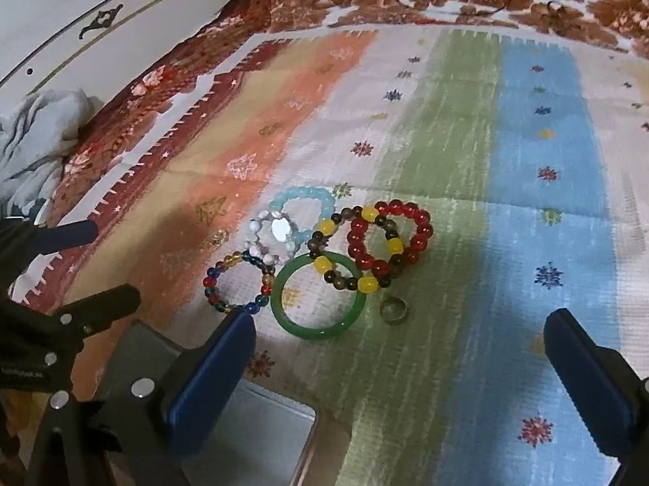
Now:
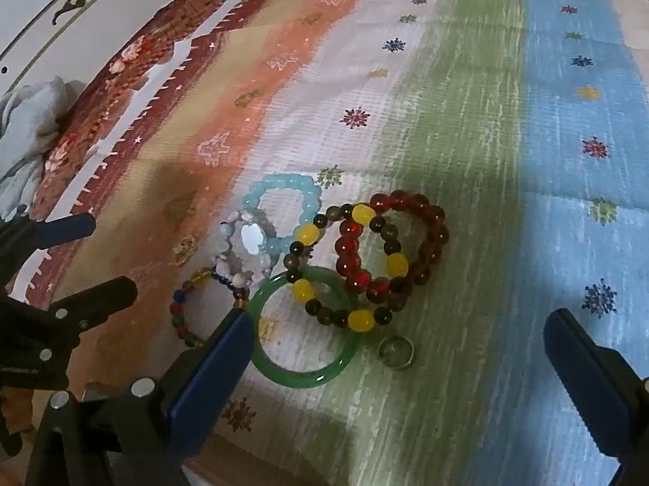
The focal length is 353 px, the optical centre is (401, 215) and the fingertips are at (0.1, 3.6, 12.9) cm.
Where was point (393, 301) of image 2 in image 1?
[392, 270]
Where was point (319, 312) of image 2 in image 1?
[334, 279]
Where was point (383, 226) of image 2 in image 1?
[385, 220]
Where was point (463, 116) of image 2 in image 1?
[445, 151]
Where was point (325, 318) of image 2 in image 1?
[339, 284]
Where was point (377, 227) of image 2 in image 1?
[380, 222]
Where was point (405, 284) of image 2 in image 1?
[401, 261]
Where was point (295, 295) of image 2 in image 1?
[315, 269]
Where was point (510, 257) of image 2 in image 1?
[479, 247]
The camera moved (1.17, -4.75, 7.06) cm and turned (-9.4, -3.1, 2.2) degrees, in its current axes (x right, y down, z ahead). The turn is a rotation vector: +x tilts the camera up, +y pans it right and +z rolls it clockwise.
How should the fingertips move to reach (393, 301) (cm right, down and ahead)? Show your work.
Same point in image 1: (392, 270)
Lens distortion: small
Corrected for the turn = (392, 270) rotated by (9.4, 3.1, -2.2) degrees = (412, 212)
Parallax in y = 212 - 301 = -89 px
Pixels from centre = 212 - 215 = -3 px
Depth = (focal length · move down - pixels from centre · move ahead) / parallax = (353 · (-4.75) - (-3) · 7.06) / (-89) = (-1676.75 - (-21.18)) / (-89) = -1655.57 / (-89) = 18.6 cm
Right of the camera = (x - centre x) · depth / focal length = (393 - 401) · 18.6 / 353 = -0.4 cm
Down from the camera = (y - centre y) · depth / focal length = (301 - 215) · 18.6 / 353 = 4.5 cm
Offset = (right, down, depth) - fingertips = (-0.4, 4.5, 18.6) - (0.1, 3.6, 12.9) = (-0.5, 0.9, 5.7) cm
Would the fingertips close on that exact spot? no
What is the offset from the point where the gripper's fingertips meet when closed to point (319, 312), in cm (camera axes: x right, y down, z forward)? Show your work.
Same point in image 1: (334, 279)
Lens distortion: small
Corrected for the turn = (334, 279) rotated by (9.4, 3.1, -2.2) degrees = (356, 222)
Parallax in y = 222 - 312 = -90 px
Pixels from centre = 222 - 215 = 7 px
Depth = (focal length · move down - pixels from centre · move ahead) / parallax = (353 · (-4.75) - 7 · 7.06) / (-90) = (-1676.75 - 49.42) / (-90) = -1726.17 / (-90) = 19.2 cm
Right of the camera ≈ -4.7 cm
Down from the camera ≈ 5.5 cm
Offset = (right, down, depth) - fingertips = (-4.7, 5.5, 19.2) - (0.1, 3.6, 12.9) = (-4.8, 1.9, 6.3) cm
Would the fingertips close on that exact spot? no
